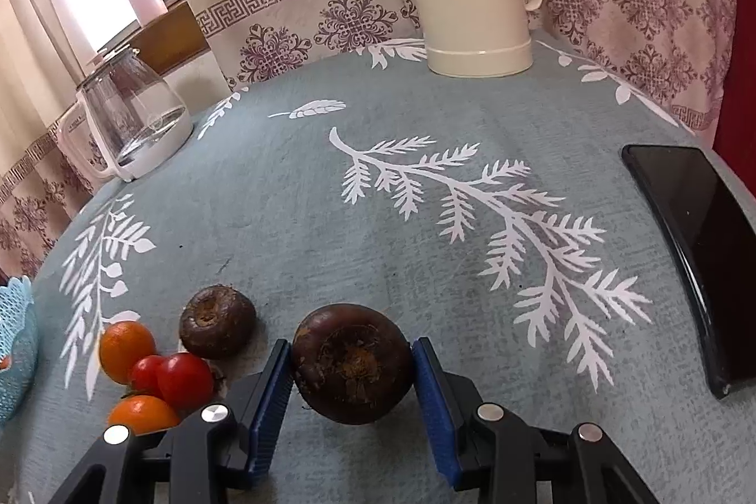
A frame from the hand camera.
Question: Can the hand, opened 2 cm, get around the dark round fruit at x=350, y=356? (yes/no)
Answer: no

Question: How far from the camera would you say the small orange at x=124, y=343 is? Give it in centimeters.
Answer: The small orange at x=124, y=343 appears at a camera distance of 16.1 cm.

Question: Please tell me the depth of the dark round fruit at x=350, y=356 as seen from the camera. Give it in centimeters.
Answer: Relative to the camera, the dark round fruit at x=350, y=356 sits at a depth of 10.6 cm.

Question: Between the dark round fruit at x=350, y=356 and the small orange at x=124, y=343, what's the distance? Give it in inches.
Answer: The distance from the dark round fruit at x=350, y=356 to the small orange at x=124, y=343 is 5.6 in.

